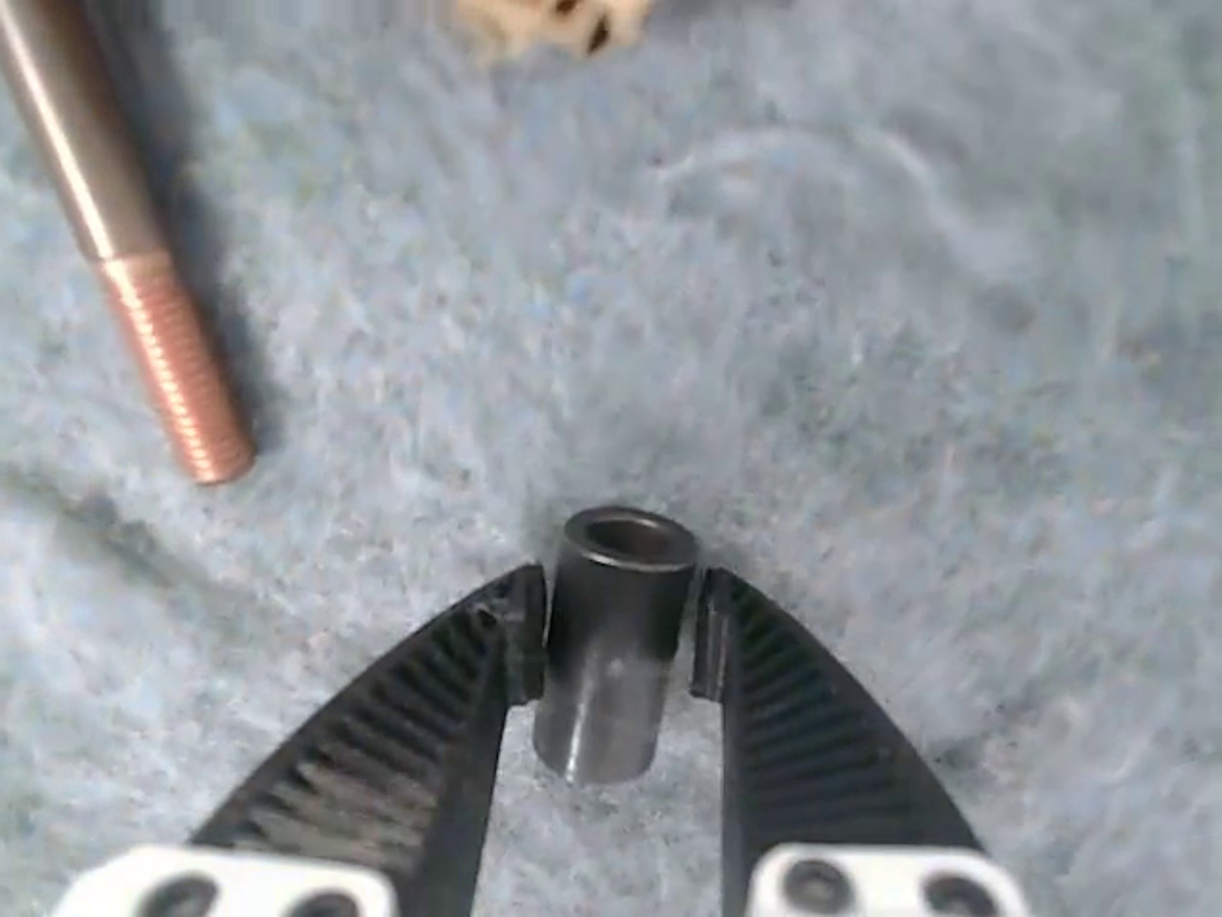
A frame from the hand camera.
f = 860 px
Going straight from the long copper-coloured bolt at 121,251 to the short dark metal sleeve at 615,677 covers 8.0 centimetres.
